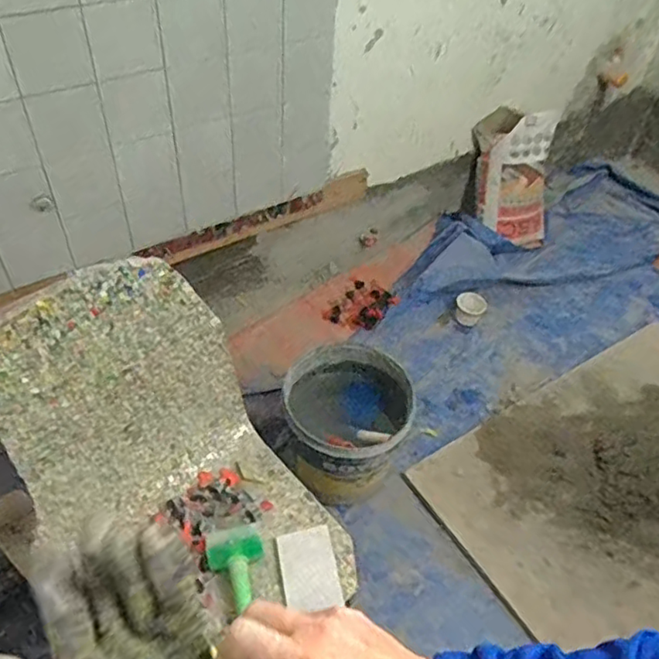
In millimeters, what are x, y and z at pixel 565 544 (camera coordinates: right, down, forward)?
(578, 527, 1498)

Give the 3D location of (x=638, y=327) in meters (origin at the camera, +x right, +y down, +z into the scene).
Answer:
(1.075, -0.007, 2.122)

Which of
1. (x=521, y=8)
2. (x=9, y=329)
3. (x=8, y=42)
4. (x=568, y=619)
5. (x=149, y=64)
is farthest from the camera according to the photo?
(x=521, y=8)

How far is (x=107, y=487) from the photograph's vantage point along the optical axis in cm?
104.7

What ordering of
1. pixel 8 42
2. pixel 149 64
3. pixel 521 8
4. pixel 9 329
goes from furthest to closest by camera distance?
pixel 521 8 → pixel 149 64 → pixel 8 42 → pixel 9 329

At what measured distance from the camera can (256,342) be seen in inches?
72.57

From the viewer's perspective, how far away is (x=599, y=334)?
2.07m

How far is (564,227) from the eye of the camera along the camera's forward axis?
2.33m

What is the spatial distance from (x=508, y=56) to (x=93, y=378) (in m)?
1.52

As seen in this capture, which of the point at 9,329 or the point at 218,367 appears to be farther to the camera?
the point at 218,367

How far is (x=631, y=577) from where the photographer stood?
4.737ft

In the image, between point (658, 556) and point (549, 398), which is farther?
point (549, 398)

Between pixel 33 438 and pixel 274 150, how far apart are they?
95.4 centimetres

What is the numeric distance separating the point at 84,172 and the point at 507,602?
4.439 feet

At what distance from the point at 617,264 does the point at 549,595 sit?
4.508ft

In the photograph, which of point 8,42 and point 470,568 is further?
point 470,568

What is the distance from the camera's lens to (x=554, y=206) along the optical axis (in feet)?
7.72

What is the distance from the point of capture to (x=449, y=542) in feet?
4.93

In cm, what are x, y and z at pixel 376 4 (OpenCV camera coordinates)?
(10.9, -76.1, 142.7)

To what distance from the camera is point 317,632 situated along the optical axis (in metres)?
0.35

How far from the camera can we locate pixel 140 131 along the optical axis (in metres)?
1.31

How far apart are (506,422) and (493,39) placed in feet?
3.56

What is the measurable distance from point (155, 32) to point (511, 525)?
1.38 meters
